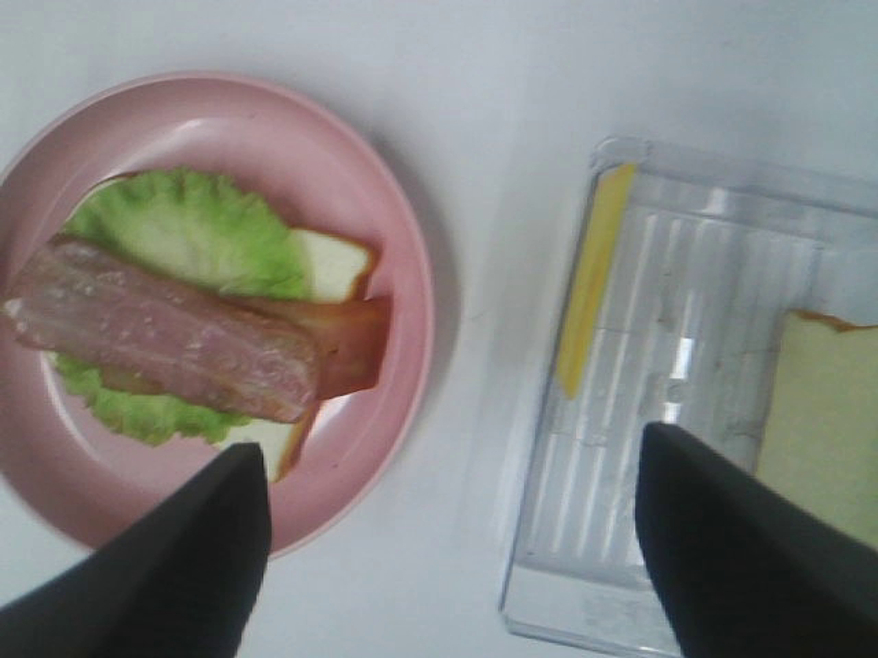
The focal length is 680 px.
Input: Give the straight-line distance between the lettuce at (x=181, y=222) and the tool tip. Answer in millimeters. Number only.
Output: 215
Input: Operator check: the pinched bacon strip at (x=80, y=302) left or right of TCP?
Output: left
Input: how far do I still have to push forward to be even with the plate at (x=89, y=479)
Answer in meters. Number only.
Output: 0.164
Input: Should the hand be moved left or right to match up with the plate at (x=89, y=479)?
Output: left
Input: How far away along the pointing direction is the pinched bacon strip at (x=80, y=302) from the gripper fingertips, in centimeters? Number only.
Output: 17.1
